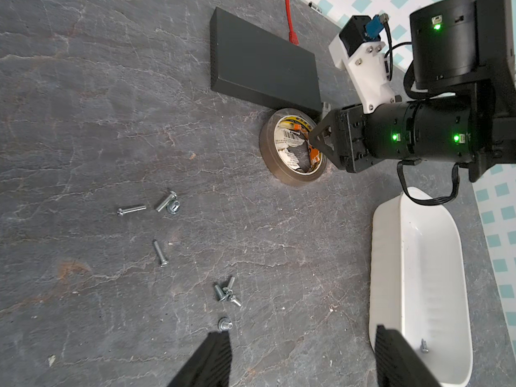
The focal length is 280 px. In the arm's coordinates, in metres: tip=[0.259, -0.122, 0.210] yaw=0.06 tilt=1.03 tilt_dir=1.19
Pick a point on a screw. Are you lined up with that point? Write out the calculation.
Screw: pixel (225, 324)
Where the gripper would land, going straight down: (167, 332)
Error right in the picture ≈ 0.052 m
Error up in the picture ≈ 0.007 m
Picture right, in the arm's axes = (cos(yaw), sin(yaw)) = (cos(0.06), sin(0.06)) = (0.998, 0.060)
Picture up, in the arm's axes = (-sin(yaw), cos(yaw)) = (-0.060, 0.998)
Move = error right × picture right + error up × picture up = 0.052 × (0.998, 0.060) + 0.007 × (-0.060, 0.998) = (0.051, 0.010) m
Goal = tip + move = (0.259, -0.122) + (0.051, 0.010) = (0.310, -0.112) m
Length of the move = √(0.051² + 0.010²) = 0.052 m
Lined up (within 0.02 m)? 0.052 ≥ 0.02, so no
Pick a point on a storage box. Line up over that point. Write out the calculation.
Storage box: pixel (422, 278)
Where the gripper would land, going straight down: (167, 332)
Error right in the picture ≈ 0.397 m
Error up in the picture ≈ 0.072 m
Picture right, in the arm's axes = (cos(yaw), sin(yaw)) = (cos(0.06), sin(0.06)) = (0.998, 0.060)
Picture up, in the arm's axes = (-sin(yaw), cos(yaw)) = (-0.060, 0.998)
Move = error right × picture right + error up × picture up = 0.397 × (0.998, 0.060) + 0.072 × (-0.060, 0.998) = (0.392, 0.096) m
Goal = tip + move = (0.259, -0.122) + (0.392, 0.096) = (0.651, -0.026) m
Length of the move = √(0.392² + 0.096²) = 0.404 m
Lined up to begin with (within 0.02 m)? 0.404 ≥ 0.02, so no
